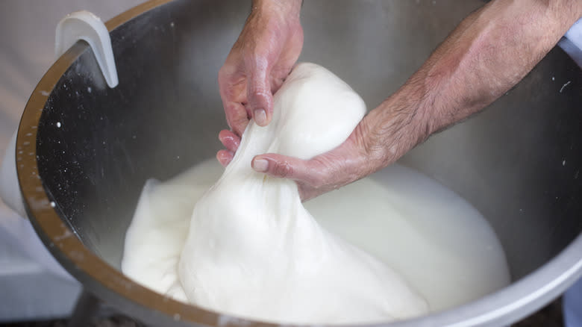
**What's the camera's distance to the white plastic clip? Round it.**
roughly 74 cm

